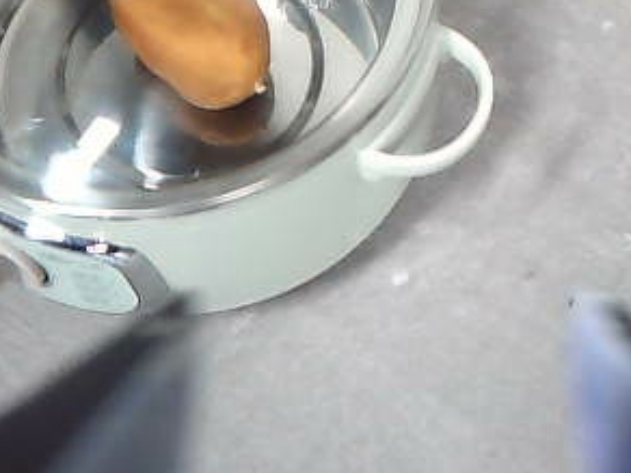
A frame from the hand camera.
| the pot @ 221,240 z distance from camera (mm) | 395 |
| the orange-brown potato @ 193,33 camera range (mm) | 434 |
| deeper of pixel 422,98 and pixel 478,191 | pixel 478,191 |
| camera depth of pixel 160,98 (mm) | 503 |
